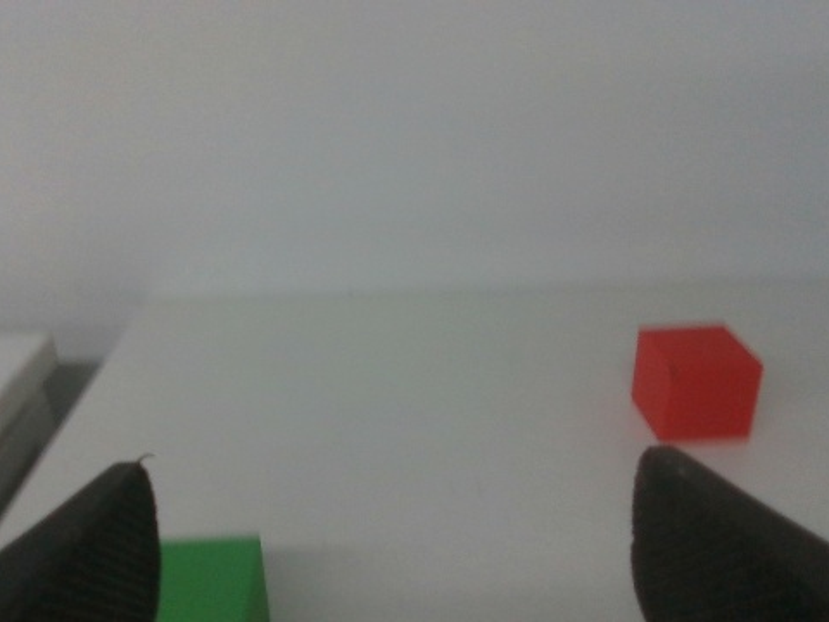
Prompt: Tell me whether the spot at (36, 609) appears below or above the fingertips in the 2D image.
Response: below

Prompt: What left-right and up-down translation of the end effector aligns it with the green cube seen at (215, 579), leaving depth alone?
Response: left 6.3 cm, then down 13.1 cm

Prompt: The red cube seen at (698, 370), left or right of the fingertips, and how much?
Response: right 17.4 cm

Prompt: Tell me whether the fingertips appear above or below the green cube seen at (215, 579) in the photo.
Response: above

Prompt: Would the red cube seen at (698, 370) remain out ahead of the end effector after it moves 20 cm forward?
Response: yes

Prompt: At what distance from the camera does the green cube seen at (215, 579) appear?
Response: 29.4 cm

